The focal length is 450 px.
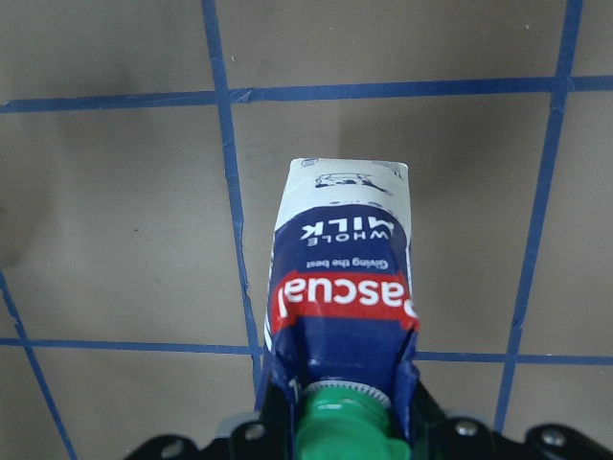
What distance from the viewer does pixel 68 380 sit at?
1.572 feet

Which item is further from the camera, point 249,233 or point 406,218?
point 249,233

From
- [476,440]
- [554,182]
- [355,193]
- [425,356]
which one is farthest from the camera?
[425,356]

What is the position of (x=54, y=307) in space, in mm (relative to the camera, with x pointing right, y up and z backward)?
(-249, -76, -436)

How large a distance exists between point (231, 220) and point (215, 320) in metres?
0.107

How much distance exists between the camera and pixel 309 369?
13.4cm

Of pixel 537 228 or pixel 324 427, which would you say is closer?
pixel 324 427

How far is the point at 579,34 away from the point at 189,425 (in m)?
0.501

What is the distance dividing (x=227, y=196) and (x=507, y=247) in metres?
0.229

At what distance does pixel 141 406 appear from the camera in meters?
0.484

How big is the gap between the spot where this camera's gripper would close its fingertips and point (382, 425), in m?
0.033

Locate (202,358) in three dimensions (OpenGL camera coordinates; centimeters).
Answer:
(-10.5, -12.8, -44.4)

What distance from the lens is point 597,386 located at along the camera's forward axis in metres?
0.406

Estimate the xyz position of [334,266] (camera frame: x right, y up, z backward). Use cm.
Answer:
(0.9, -1.2, -14.5)

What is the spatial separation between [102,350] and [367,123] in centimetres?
34.7

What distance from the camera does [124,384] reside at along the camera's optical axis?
473 millimetres

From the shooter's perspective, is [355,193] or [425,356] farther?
[425,356]

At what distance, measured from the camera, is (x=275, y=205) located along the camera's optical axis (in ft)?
1.192

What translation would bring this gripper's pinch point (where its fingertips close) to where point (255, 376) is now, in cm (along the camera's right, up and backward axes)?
(-6.5, -8.9, -28.6)

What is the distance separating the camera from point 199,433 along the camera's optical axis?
0.493 meters

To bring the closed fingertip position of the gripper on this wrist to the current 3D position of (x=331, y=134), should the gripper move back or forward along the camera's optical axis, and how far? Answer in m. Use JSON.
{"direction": "forward", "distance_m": 0.173}

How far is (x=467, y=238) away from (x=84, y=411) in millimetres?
450

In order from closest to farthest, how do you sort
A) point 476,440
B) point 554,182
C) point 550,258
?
point 476,440 < point 554,182 < point 550,258

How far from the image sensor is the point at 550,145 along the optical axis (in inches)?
12.56

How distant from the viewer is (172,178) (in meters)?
0.363

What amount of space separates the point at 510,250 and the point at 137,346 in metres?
0.360

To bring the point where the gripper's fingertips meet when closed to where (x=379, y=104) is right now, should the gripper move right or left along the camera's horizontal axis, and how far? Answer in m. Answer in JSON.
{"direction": "right", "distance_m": 0.039}
